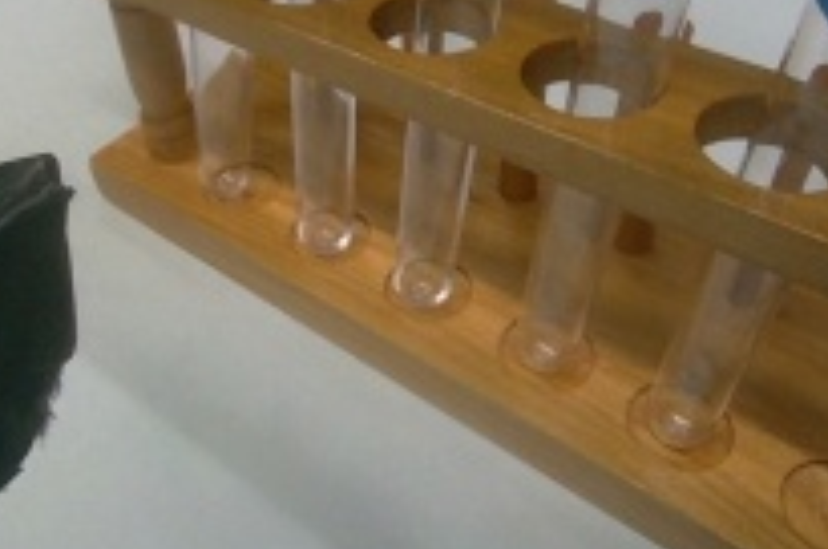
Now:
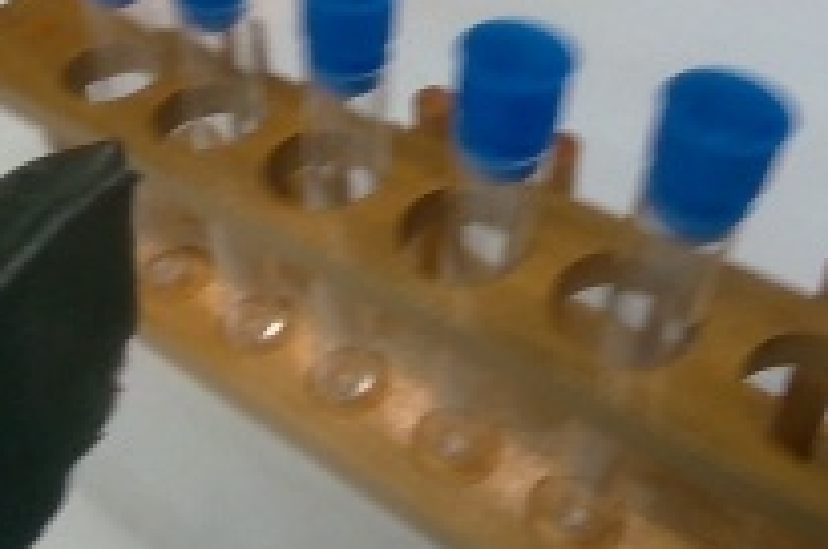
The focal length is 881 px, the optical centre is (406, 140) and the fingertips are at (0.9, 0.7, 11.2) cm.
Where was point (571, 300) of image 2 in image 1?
[705, 151]
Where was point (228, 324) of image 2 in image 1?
[299, 234]
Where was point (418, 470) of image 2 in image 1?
[506, 374]
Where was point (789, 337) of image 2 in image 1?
out of view
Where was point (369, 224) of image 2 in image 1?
[490, 65]
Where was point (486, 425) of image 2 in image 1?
[580, 336]
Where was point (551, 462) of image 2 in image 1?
[650, 373]
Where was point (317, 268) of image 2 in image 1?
[431, 112]
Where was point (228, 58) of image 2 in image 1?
out of view
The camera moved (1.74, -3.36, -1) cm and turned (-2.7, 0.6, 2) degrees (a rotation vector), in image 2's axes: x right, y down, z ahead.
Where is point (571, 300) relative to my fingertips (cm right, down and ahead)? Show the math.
In image 1: (705, 151)
Lens distortion: small
Corrected for the turn = (705, 151) rotated by (2.7, -0.6, -2) degrees = (694, 99)
Disparity in y = 99 − 300 = -201 px
Pixels from centre = 99 − 140 = -41 px
Depth = (focal length × move down − pixels from centre × move ahead) ÷ disparity = (881 × (-3.36) − (-41) × (-1)) ÷ (-201) = (-2960.16 − 41) ÷ (-201) = -3001.16 ÷ (-201) = 14.9 cm
Right of the camera = (x − centre x) × depth ÷ focal length = (571 − 406) × 14.9 ÷ 881 = 2.8 cm
Down from the camera = (y − centre y) × depth ÷ focal length = (300 − 140) × 14.9 ÷ 881 = 2.7 cm
Offset = (right, down, depth) − fingertips = (2.8, 2.7, 14.9) − (0.9, 0.7, 11.2) = (1.9, 2.0, 3.7) cm
Between the fingers? no
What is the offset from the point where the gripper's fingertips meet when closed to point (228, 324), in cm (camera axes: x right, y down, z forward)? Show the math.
In image 1: (299, 234)
Lens distortion: small
Corrected for the turn = (299, 234) rotated by (2.7, -0.6, -2) degrees = (293, 196)
Disparity in y = 196 − 324 = -128 px
Pixels from centre = 196 − 140 = 56 px
Depth = (focal length × move down − pixels from centre × move ahead) ÷ disparity = (881 × (-3.36) − 56 × (-1)) ÷ (-128) = (-2960.16 − (-56)) ÷ (-128) = -2904.16 ÷ (-128) = 22.7 cm
Right of the camera = (x − centre x) × depth ÷ focal length = (228 − 406) × 22.7 ÷ 881 = -4.6 cm
Down from the camera = (y − centre y) × depth ÷ focal length = (324 − 140) × 22.7 ÷ 881 = 4.7 cm
Offset = (right, down, depth) − fingertips = (-4.6, 4.7, 22.7) − (0.9, 0.7, 11.2) = (-5.5, 4.0, 11.5) cm
Between the fingers? no
